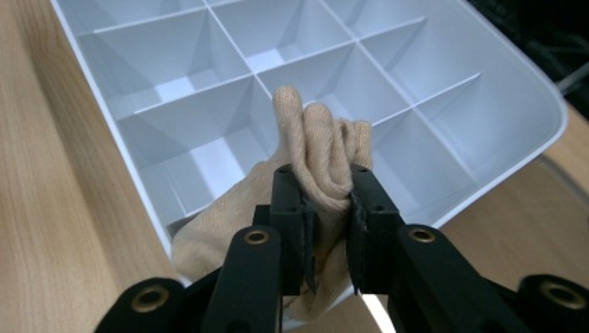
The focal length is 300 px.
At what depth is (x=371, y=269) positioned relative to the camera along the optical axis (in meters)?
0.075

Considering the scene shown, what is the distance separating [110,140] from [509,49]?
27.6 cm

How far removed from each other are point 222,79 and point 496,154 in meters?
0.212

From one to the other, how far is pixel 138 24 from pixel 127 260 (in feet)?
0.457

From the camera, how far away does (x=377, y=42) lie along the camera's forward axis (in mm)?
227

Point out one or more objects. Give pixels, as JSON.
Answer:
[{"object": "beige cloth", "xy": [316, 149]}]

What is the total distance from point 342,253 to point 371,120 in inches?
6.10

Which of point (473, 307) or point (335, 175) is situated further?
point (335, 175)

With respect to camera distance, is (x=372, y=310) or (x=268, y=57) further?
(x=268, y=57)

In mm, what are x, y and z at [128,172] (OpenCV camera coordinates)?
(-108, 4, 197)

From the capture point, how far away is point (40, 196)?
181 mm

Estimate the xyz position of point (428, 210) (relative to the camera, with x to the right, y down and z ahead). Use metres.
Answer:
(0.092, 0.030, 0.206)

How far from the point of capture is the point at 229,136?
0.717 feet

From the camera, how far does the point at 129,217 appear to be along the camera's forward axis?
0.185m

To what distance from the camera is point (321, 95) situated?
0.803ft

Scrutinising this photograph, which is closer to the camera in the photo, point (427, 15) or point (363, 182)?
point (363, 182)

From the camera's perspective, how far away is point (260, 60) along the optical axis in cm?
25.5

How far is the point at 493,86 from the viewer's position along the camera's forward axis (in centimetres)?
21.5
